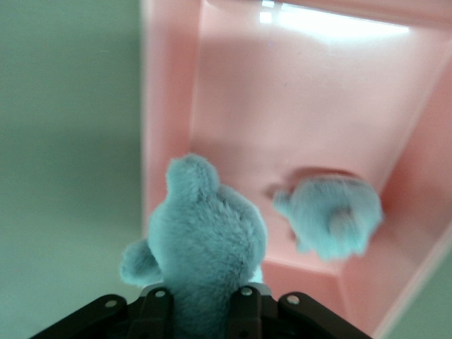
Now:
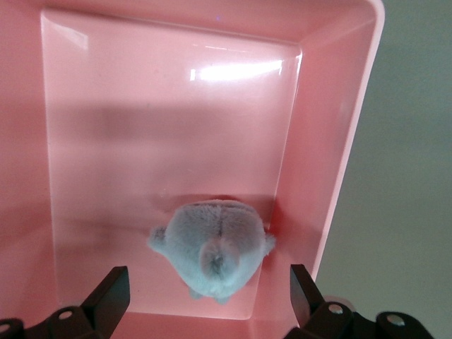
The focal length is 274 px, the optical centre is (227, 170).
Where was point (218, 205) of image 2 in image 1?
[343, 182]
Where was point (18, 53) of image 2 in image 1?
[187, 38]
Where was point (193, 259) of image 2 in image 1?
[322, 226]
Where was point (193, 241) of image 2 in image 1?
[324, 212]
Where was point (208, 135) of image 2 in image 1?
[336, 116]
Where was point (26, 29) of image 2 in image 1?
[193, 15]
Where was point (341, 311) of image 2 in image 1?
on the gripper
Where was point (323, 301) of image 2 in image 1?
on the gripper
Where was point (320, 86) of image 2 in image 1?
out of view
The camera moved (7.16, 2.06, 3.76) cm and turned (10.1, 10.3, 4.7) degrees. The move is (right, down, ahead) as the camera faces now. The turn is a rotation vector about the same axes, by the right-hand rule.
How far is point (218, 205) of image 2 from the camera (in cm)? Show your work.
In image 1: (343, 182)
Lens distortion: small
Corrected for the turn = (343, 182) rotated by (-10.1, -10.3, -4.7) degrees = (293, 222)
Shift in x = 293 - 218 = 75 px
Pixels from centre = 293 - 227 = 66 px
Depth = (focal length * move right - pixels from centre * move ahead) / shift = (274 * 7.16 - 66 * 3.76) / 75 = (1961.84 - 248.16) / 75 = 1713.68 / 75 = 22.8 cm
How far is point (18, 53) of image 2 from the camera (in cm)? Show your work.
In image 1: (187, 38)
Lens distortion: small
Corrected for the turn = (187, 38) rotated by (-10.1, -10.3, -4.7) degrees = (130, 94)
Shift in x = 130 - 18 = 112 px
Pixels from centre = 130 - 227 = -97 px
Depth = (focal length * move right - pixels from centre * move ahead) / shift = (274 * 7.16 - (-97) * 3.76) / 112 = (1961.84 - (-364.72)) / 112 = 2326.56 / 112 = 20.8 cm
